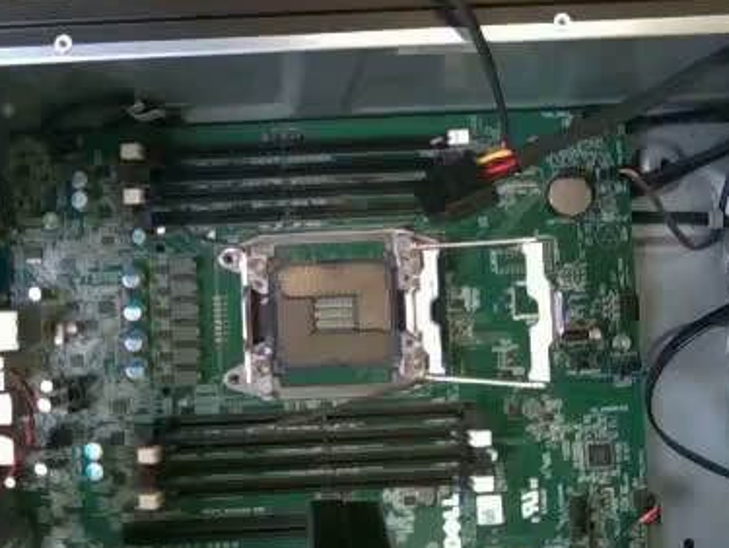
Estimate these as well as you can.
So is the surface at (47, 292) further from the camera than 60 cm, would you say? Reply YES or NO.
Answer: NO
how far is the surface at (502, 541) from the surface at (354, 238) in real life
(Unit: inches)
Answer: 6.2
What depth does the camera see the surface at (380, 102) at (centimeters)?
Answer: 33.5
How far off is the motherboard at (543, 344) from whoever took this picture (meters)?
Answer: 0.319
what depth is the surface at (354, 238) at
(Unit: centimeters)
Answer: 36.0
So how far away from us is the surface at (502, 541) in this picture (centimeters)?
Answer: 36.9
